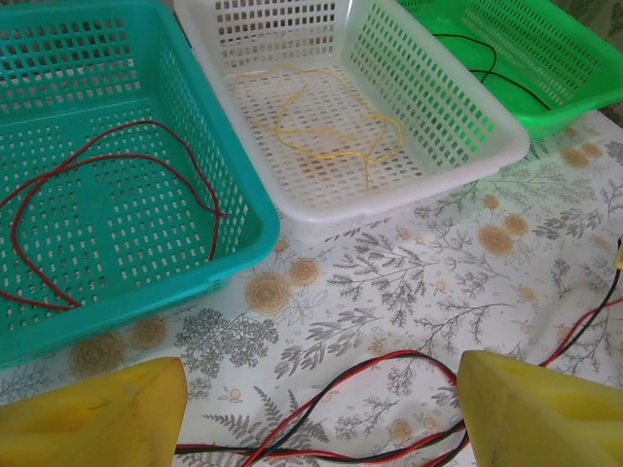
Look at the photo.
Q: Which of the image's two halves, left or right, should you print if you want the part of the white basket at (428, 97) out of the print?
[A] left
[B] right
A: A
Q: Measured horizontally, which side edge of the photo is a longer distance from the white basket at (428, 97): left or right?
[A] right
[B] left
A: B
